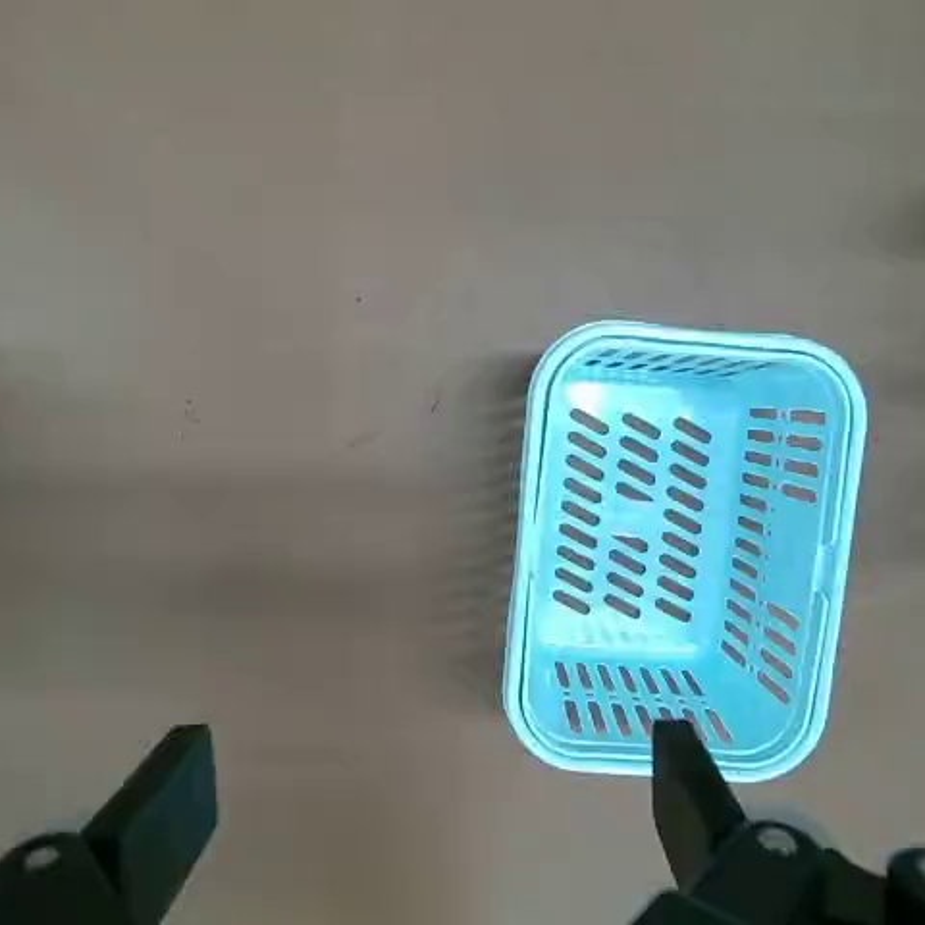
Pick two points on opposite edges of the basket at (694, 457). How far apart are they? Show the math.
Actual size ≈ 19.5 cm
Edges: (520, 539), (846, 567)
Size in pixels = sqrt((846 - 520)^2 + (567 - 539)^2) = 327 px
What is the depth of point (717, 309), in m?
0.58
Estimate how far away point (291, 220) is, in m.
0.57
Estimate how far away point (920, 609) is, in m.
0.60
